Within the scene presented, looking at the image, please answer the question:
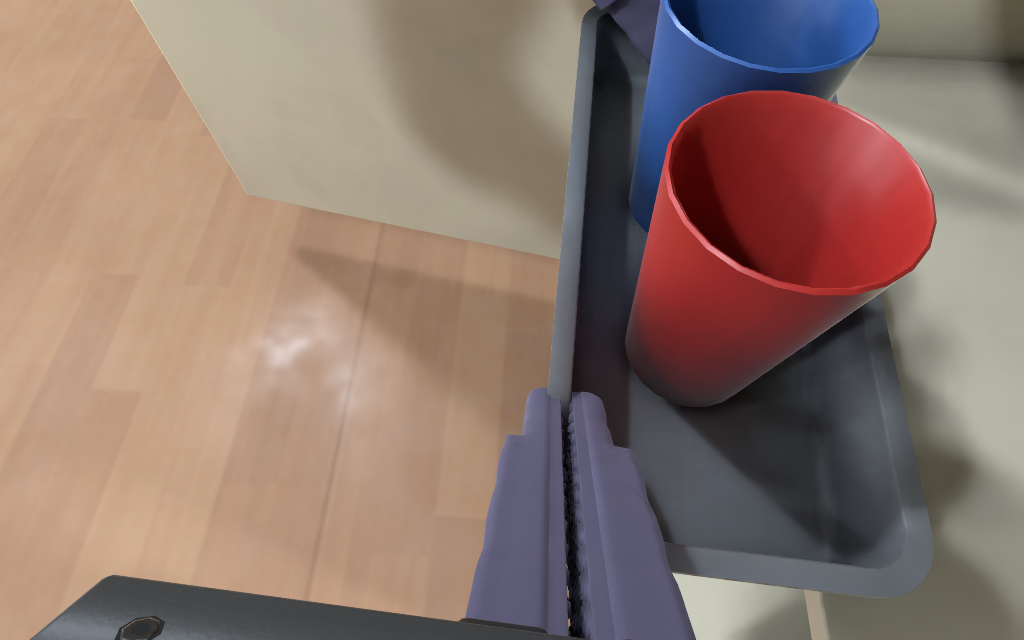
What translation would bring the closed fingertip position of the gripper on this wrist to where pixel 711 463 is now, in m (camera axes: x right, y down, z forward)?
(0.060, 0.020, 0.020)

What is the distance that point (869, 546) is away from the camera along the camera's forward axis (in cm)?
19.0

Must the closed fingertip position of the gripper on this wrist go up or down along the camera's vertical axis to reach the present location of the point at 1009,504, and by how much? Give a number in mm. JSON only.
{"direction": "down", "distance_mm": 56}

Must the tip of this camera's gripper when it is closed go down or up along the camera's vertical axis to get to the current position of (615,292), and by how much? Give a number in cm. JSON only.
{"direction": "up", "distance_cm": 4.9}

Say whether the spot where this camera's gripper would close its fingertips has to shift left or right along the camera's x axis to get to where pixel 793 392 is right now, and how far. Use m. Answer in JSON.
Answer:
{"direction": "right", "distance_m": 0.100}

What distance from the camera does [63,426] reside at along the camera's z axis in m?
0.692

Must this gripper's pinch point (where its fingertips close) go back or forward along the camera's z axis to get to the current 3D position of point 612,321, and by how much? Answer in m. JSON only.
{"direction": "forward", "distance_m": 0.049}

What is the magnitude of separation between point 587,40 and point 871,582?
0.251 m

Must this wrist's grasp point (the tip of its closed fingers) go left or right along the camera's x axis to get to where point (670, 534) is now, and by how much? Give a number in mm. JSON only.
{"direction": "right", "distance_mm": 41}

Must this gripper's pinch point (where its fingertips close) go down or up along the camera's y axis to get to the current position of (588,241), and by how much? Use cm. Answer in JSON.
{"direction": "up", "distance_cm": 7.4}

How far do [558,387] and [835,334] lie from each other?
0.388ft

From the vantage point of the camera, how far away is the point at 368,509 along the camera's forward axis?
25.67 inches

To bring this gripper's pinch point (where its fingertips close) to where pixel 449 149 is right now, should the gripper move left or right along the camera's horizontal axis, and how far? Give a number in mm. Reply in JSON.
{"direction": "left", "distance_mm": 81}

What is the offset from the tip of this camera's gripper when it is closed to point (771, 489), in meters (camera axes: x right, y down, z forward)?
(0.082, 0.029, 0.015)

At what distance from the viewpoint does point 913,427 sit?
1.001ft

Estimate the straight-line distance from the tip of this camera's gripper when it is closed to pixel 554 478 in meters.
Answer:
0.069

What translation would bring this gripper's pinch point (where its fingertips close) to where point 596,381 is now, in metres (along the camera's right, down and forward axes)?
(0.018, -0.011, 0.035)

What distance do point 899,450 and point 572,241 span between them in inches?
5.16

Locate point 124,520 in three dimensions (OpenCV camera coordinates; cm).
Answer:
(-43.6, 22.6, 64.3)

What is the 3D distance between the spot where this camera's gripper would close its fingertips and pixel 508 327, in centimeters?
55.9
